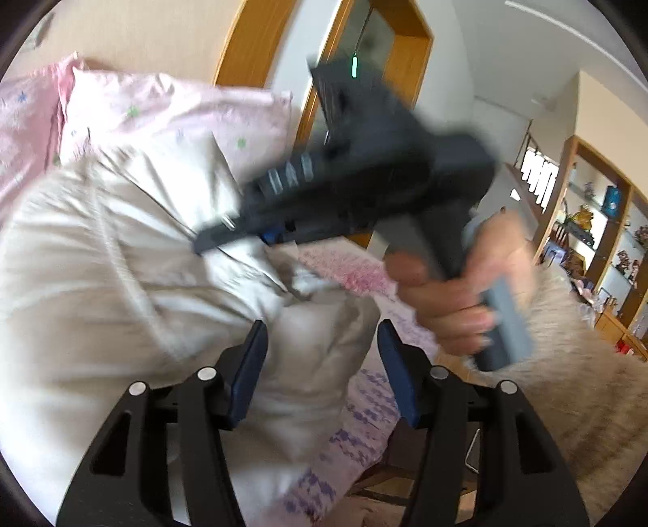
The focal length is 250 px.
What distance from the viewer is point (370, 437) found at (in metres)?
0.208

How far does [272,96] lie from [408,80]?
153.6cm

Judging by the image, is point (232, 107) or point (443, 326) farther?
point (232, 107)

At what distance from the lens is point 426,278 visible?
0.387ft

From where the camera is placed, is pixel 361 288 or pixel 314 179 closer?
pixel 314 179

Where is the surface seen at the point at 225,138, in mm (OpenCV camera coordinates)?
(-189, -247, 411)

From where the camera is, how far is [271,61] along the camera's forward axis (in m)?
0.525

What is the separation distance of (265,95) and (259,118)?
7.0 centimetres

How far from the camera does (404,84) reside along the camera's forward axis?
4.643 ft

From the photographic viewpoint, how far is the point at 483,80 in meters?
2.575

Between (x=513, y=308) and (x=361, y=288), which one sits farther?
(x=361, y=288)

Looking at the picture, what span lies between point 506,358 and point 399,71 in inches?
80.22

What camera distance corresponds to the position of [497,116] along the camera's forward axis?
304.5 centimetres

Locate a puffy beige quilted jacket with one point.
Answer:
(122, 284)

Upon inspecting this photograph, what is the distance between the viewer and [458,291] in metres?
0.107

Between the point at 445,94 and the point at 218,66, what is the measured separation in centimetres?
301.8

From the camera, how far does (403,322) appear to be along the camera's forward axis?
408 mm

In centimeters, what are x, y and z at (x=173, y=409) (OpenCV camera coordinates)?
(-4.9, 4.7, 6.0)
